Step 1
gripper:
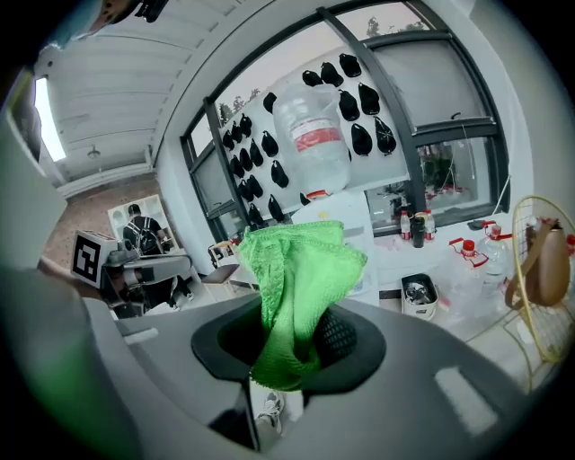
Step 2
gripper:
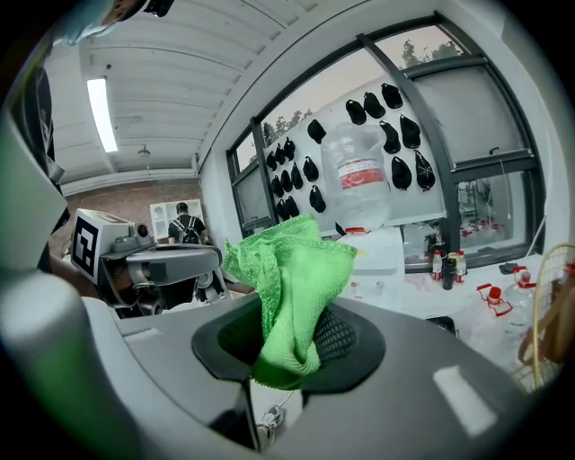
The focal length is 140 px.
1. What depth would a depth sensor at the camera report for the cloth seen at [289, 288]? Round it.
0.08m.
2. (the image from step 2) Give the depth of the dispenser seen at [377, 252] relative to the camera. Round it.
0.44m.
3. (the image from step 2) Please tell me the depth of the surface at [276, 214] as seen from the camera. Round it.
1.68m.
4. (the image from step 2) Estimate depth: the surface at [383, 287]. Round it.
0.45m.
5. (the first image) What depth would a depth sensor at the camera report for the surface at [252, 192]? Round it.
1.44m.
